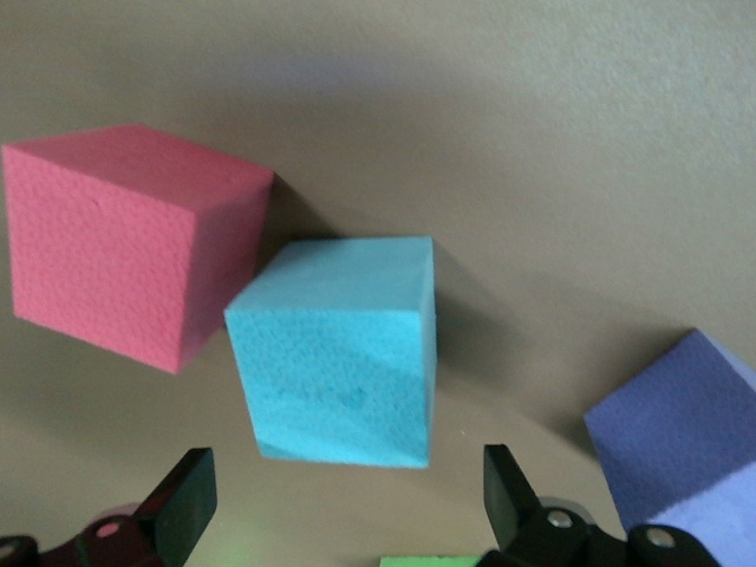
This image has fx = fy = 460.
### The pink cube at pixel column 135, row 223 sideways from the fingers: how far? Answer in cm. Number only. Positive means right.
-6

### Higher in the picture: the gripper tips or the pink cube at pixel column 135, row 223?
The pink cube at pixel column 135, row 223.

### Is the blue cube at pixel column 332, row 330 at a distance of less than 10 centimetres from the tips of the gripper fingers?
Yes.

